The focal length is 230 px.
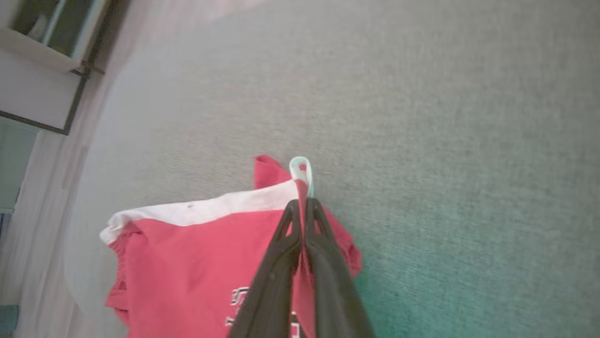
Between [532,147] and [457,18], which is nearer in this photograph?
[532,147]

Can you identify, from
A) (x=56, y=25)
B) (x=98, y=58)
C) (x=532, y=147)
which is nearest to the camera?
(x=532, y=147)

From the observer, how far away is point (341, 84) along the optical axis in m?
0.172

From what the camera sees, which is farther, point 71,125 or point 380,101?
point 71,125

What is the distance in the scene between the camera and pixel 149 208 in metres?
0.222

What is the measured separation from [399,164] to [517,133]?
2.33 inches

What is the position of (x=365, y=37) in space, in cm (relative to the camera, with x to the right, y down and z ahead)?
(5.0, -11.4, 17.3)

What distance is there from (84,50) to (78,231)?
5.891 feet

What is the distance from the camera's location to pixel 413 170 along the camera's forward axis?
135 millimetres

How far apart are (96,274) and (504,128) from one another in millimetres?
478

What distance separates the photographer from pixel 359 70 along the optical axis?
168 mm

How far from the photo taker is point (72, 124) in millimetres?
1673

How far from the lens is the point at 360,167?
0.493 feet

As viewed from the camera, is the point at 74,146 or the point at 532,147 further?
the point at 74,146

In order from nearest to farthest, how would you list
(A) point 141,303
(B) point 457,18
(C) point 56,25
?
1. (B) point 457,18
2. (A) point 141,303
3. (C) point 56,25

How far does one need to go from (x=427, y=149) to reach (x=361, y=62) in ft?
0.274

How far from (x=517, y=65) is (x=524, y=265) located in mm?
106

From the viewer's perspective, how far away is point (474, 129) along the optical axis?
124mm

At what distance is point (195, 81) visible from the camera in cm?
27.7

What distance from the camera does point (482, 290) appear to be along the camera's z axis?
11.0 centimetres

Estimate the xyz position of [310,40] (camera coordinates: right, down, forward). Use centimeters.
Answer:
(0.9, -12.8, 20.0)

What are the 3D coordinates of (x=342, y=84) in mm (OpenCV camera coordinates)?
(32, -76, 171)

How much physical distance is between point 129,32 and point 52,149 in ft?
3.725
